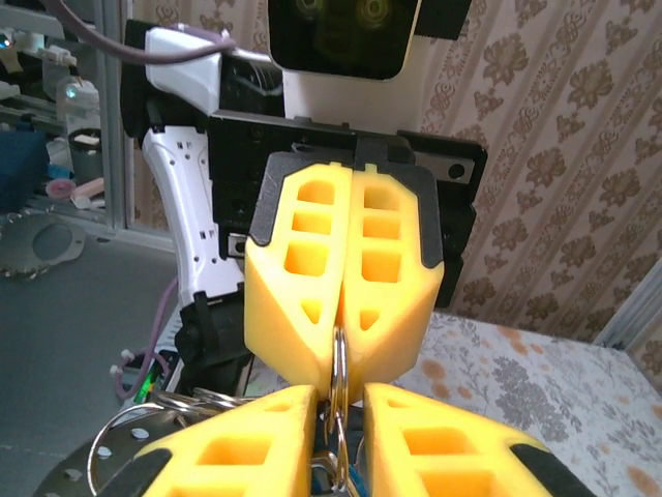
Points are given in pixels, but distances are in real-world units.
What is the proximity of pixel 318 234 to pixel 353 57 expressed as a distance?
0.06m

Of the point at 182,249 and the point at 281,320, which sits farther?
the point at 182,249

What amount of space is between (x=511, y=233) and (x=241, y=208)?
2.273 feet

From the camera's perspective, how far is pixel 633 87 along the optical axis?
1.997 feet

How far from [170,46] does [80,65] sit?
2.631ft

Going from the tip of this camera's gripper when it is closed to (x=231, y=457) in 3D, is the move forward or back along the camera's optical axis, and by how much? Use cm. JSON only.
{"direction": "back", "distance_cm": 2.1}

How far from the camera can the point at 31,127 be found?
94.6 cm

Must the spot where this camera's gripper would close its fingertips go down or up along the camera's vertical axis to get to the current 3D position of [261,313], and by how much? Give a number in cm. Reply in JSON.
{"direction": "up", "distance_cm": 1.9}

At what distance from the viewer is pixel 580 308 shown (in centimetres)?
83.2

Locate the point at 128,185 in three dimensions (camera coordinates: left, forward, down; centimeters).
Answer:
(35.7, 69.9, -10.8)

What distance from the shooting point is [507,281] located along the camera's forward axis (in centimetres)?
80.1

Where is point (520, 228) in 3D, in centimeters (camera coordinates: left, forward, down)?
(-34.3, 73.9, -3.6)

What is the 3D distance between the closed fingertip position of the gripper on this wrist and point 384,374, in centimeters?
1.3

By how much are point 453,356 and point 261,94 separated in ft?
1.79

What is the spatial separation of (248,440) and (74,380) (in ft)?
1.65

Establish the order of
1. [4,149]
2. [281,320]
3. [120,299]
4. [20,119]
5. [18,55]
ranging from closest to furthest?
1. [281,320]
2. [120,299]
3. [4,149]
4. [20,119]
5. [18,55]

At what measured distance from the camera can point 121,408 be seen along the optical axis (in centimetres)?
44.9

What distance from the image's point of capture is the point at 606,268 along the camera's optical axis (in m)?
0.78

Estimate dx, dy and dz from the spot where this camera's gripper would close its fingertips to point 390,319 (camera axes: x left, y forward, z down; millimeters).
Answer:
(-12, 0, -19)

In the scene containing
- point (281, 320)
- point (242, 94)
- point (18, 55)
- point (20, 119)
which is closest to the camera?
point (281, 320)

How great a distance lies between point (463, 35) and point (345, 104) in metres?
0.53

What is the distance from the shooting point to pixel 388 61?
13.0 cm

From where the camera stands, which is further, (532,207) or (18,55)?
(18,55)

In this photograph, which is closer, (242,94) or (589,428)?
(242,94)

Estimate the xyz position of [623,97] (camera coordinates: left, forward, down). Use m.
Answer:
(-0.446, 0.616, -0.232)

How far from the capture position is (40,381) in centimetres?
45.5

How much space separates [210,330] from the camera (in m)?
0.41
